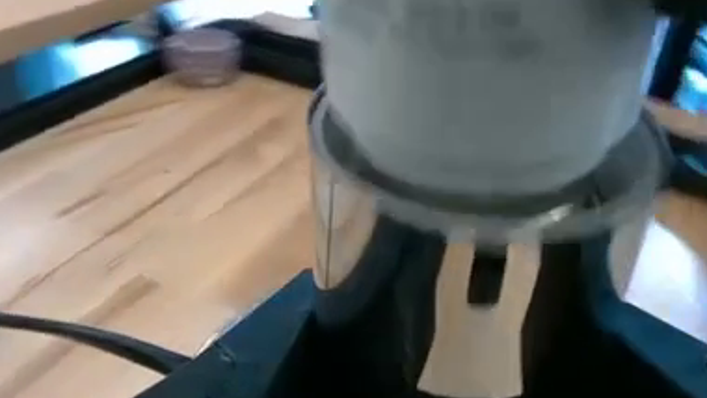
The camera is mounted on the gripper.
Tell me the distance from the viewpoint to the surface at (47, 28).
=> The surface at (47, 28) is at a depth of 21.3 in.
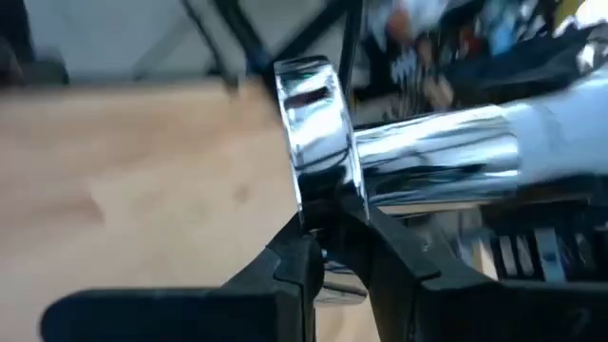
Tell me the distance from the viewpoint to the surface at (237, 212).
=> The surface at (237, 212) is at a depth of 16.4 in.
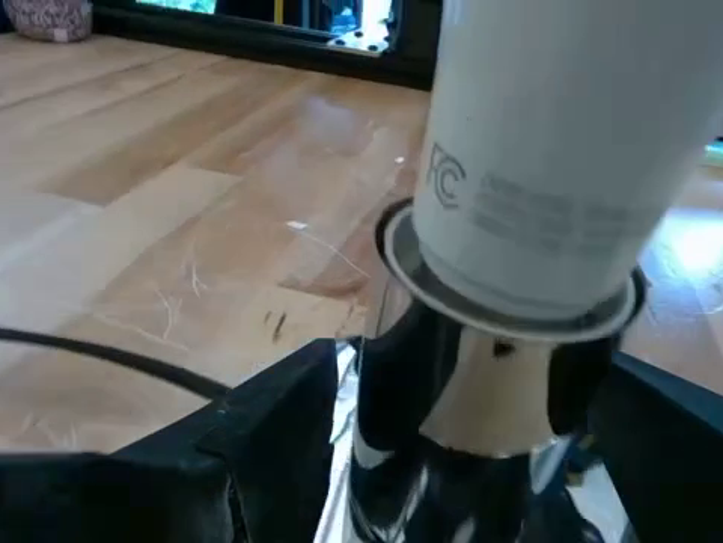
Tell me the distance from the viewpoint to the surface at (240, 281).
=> The surface at (240, 281) is at a depth of 7.9 in.
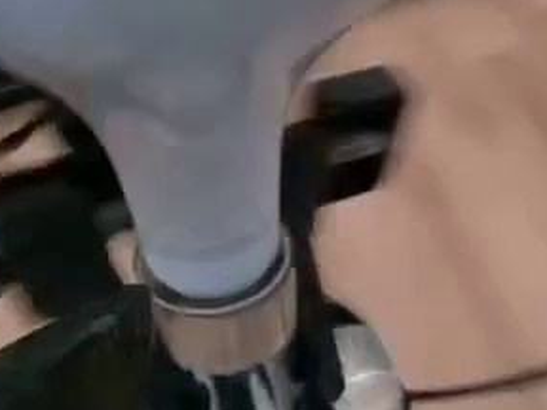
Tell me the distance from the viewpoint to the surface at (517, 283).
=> The surface at (517, 283) is at a depth of 14.1 in.
